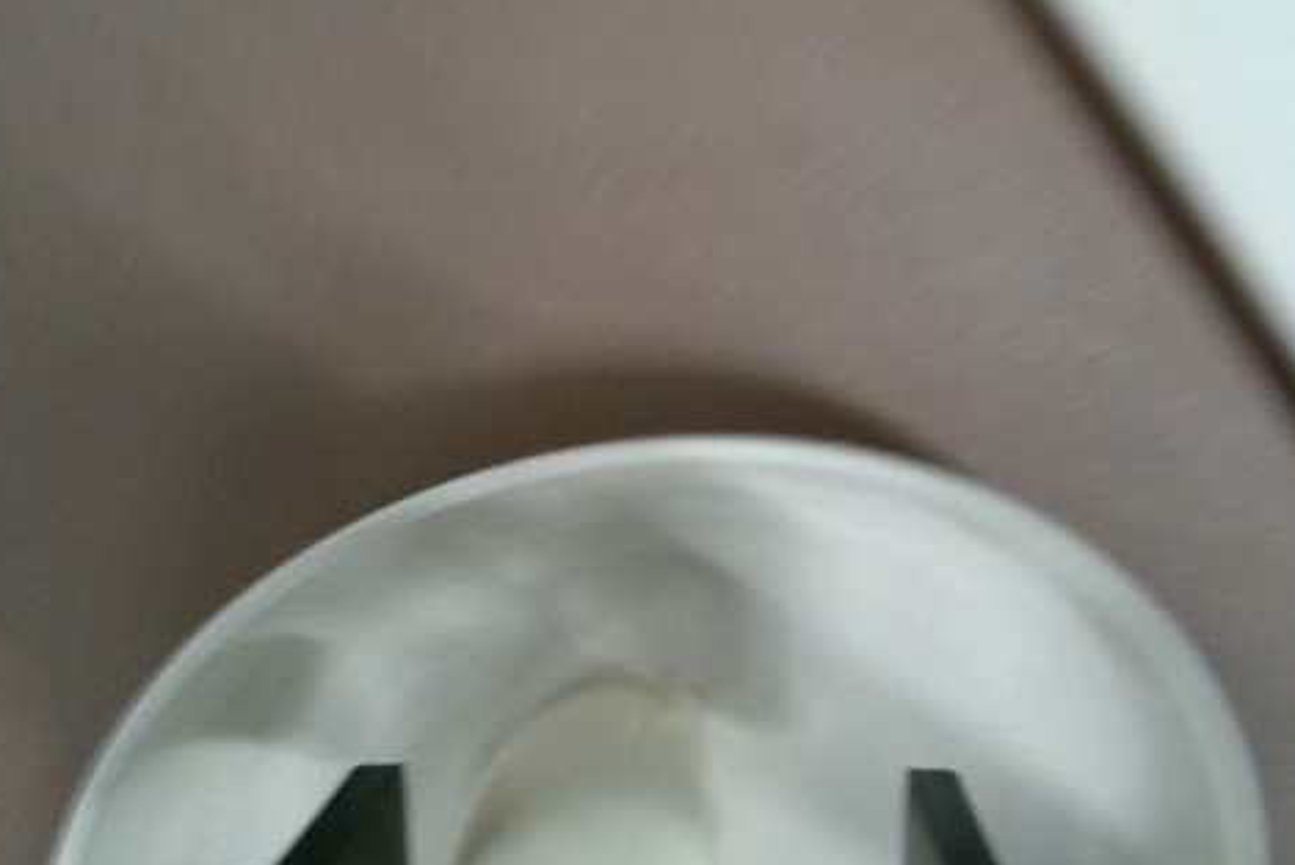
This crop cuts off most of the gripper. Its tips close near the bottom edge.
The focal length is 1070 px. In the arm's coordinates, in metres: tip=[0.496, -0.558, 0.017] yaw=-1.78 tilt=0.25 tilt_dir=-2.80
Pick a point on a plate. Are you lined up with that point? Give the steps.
Plate: at (862, 614)
Spot straight below the gripper: (653, 850)
Error right in the image: about 0.037 m
Error up in the image: about 0.029 m
Image right, in the arm's axes = (cos(yaw), sin(yaw)) = (cos(-1.78), sin(-1.78)) = (-0.208, -0.978)
Image up, in the arm's axes = (-sin(yaw), cos(yaw)) = (0.978, -0.208)
Move = error right * image right + error up * image up = 0.037 * (-0.208, -0.978) + 0.029 * (0.978, -0.208) = (0.021, -0.042) m
Goal = tip + move = (0.496, -0.558) + (0.021, -0.042) = (0.517, -0.600) m
Length of the move = sqrt(0.021^2 + (-0.042)^2) = 0.047 m
Lined up (within 0.02 m)? 0.047 >= 0.02, so no
